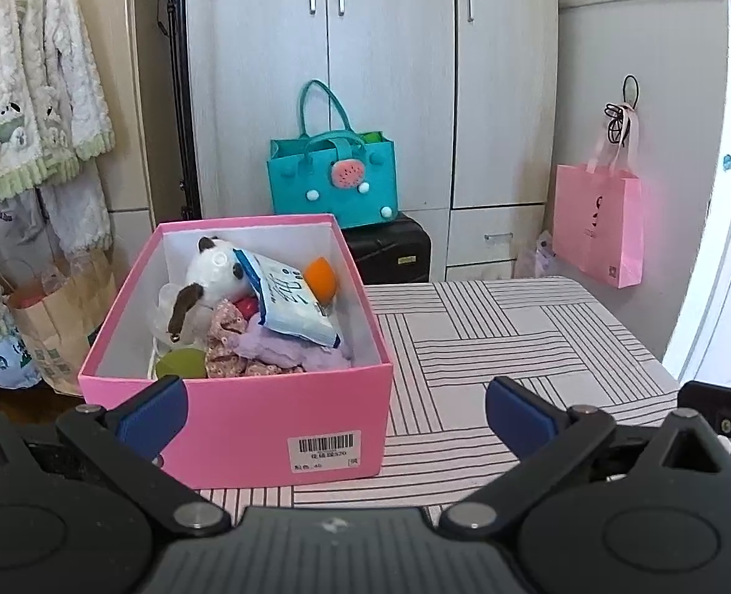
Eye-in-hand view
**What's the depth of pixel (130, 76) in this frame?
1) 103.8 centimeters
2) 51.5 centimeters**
1

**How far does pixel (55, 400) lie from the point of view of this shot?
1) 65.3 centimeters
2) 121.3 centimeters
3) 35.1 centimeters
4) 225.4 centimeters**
2

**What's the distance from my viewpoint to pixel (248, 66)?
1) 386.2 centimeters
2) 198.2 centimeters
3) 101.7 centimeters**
3

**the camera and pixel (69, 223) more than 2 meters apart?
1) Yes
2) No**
2

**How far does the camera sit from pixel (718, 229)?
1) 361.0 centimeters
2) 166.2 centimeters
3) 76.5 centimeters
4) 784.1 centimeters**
3

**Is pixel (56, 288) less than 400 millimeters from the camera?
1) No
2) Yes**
1

